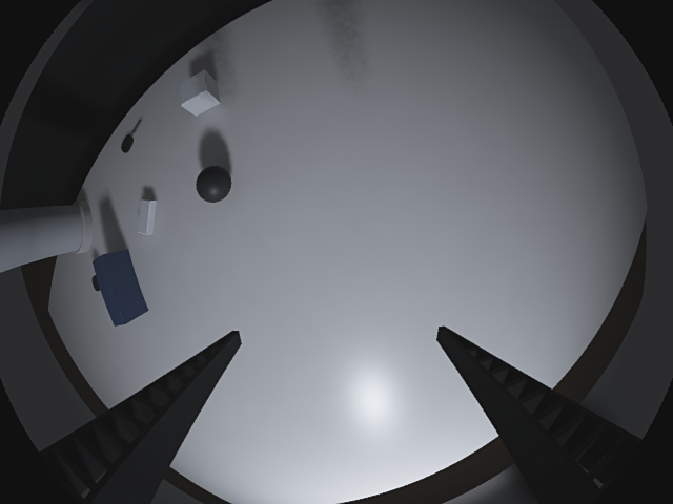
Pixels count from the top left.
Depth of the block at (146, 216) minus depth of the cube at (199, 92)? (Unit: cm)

3.9

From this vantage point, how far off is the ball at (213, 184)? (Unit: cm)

17.2

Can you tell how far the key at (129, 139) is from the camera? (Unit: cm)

18.4

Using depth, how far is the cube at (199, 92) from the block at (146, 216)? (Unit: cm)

15.2

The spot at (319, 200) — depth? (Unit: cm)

20.9

